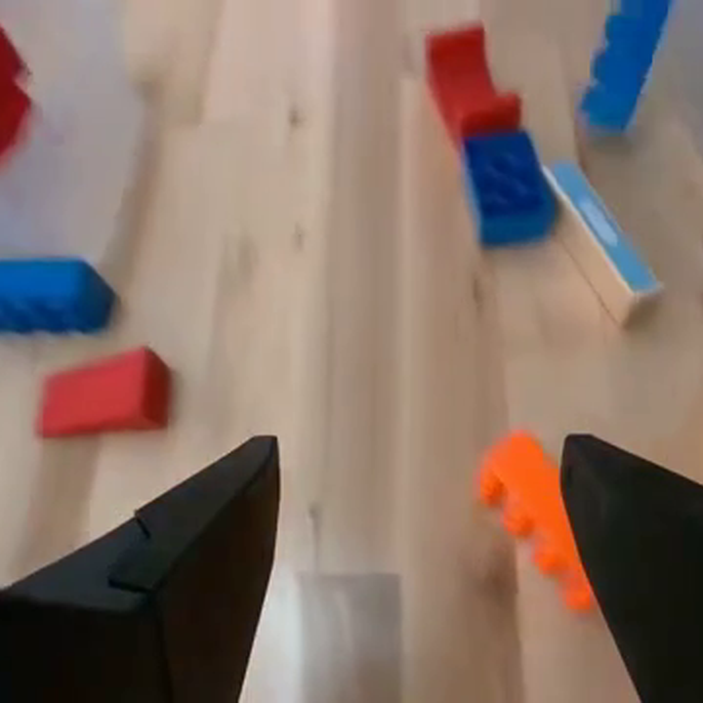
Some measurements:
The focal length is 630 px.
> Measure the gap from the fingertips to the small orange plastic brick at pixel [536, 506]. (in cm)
I estimate 12.2 cm.
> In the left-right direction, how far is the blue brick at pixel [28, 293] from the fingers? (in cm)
My estimate is 15.6 cm to the left.
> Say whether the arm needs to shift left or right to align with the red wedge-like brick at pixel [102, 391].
Going by the photo, left.
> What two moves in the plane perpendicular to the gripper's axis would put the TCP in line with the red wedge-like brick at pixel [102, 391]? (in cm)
Go 12.0 cm to the left and 4.9 cm down.
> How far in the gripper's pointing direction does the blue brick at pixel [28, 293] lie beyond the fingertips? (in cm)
Around 17.0 cm to go.
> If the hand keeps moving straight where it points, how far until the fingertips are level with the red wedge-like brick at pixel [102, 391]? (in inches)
5.9 in forward.
